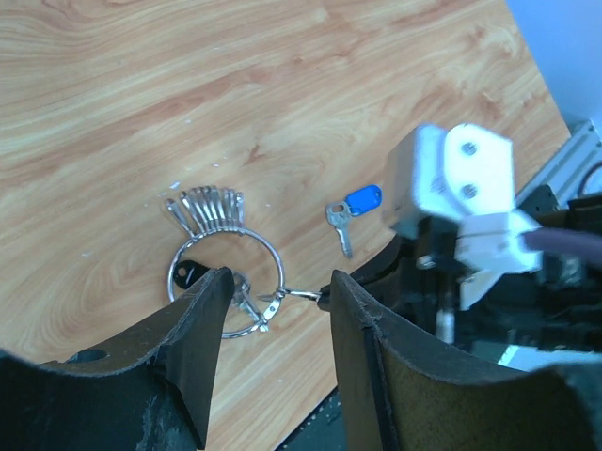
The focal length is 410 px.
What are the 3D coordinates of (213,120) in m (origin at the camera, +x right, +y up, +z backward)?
(-0.071, 0.086, -0.329)

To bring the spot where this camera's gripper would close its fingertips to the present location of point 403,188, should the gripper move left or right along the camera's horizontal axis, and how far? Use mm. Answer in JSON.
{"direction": "right", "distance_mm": 49}

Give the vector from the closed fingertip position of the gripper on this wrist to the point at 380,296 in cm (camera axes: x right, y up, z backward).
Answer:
(5.5, -2.2, -8.8)

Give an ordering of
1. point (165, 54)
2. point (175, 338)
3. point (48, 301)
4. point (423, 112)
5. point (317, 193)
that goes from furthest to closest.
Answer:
point (423, 112), point (317, 193), point (165, 54), point (48, 301), point (175, 338)

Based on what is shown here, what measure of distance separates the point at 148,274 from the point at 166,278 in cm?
1.3

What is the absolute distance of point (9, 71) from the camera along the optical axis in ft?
0.85

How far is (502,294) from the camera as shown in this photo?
0.667 feet

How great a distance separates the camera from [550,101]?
0.63m

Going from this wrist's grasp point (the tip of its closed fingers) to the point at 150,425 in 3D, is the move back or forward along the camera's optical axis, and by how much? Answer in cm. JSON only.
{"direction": "back", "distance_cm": 8.7}

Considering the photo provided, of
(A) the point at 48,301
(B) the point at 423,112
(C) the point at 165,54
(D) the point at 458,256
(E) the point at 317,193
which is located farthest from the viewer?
(B) the point at 423,112

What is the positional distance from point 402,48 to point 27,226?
1.364 feet

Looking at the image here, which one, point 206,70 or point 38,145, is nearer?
point 38,145

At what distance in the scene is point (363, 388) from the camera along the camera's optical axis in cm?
8.8

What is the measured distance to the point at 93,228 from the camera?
0.880 ft

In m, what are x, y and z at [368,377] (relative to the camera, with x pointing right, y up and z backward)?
(0.014, -0.031, -0.084)

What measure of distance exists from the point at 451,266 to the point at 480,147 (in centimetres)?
4.8

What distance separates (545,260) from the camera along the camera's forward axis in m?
0.20

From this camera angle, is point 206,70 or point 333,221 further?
point 333,221

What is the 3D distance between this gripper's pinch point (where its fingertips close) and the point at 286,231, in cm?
19.9

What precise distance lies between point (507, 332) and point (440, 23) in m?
0.44

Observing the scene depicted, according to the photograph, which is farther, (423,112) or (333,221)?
(423,112)

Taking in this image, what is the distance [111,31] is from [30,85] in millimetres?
74

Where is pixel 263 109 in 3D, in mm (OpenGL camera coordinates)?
(-33, 102, -357)

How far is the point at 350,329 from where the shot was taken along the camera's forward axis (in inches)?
4.19

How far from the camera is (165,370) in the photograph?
0.224 ft

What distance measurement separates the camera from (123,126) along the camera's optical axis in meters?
0.29

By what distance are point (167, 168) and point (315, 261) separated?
0.15 m
